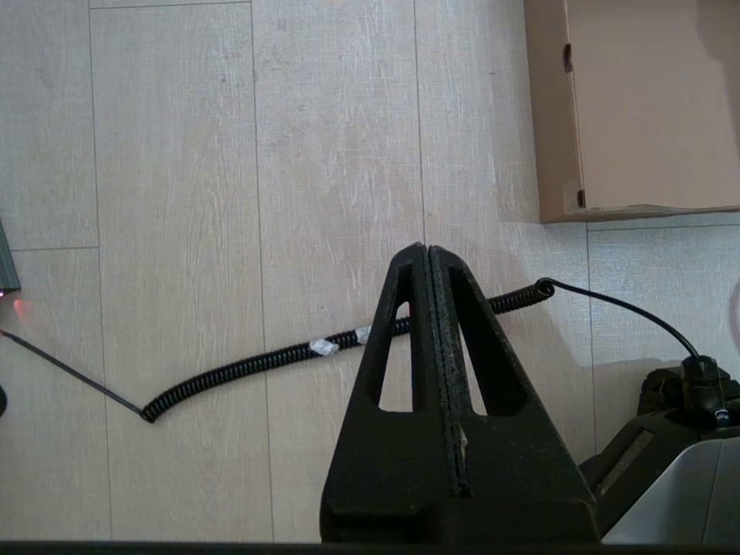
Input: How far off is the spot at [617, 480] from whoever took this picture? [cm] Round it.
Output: 41
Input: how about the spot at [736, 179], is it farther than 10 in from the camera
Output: yes
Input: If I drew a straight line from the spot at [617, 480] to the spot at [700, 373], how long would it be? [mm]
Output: 113
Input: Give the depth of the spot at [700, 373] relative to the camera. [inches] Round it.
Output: 16
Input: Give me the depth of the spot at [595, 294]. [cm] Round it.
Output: 64
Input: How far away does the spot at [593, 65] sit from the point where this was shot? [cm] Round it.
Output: 64
